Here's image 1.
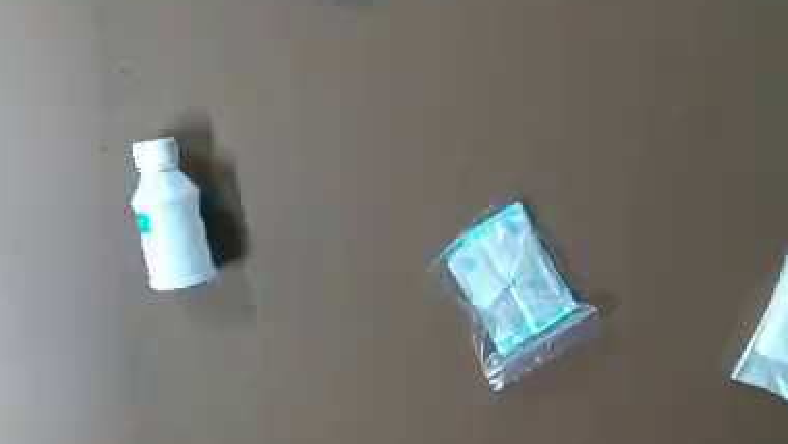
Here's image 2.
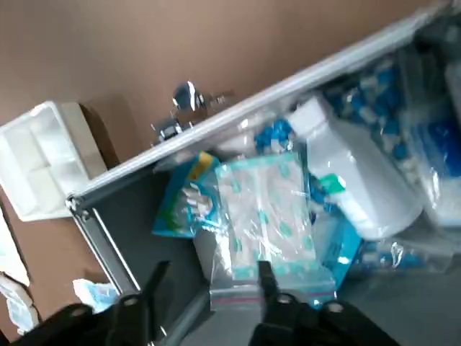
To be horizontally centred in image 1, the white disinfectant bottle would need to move right.
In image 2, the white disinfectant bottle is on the right.
